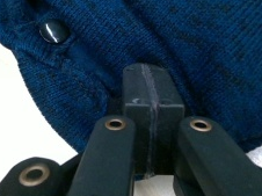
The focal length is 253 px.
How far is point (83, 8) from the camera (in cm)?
9.5
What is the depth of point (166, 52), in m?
0.093
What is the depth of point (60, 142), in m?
0.123
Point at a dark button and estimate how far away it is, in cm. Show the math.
Location: (53, 31)
Edges: (44, 22), (64, 41)
Span in pixels = √((64 − 44)² + (41 − 22)²) = 28 px
Physical span ≈ 1.1 cm
Depth = focal length × physical span ÷ span in pixels = 253 × 1.1 ÷ 28 = 9.9 cm
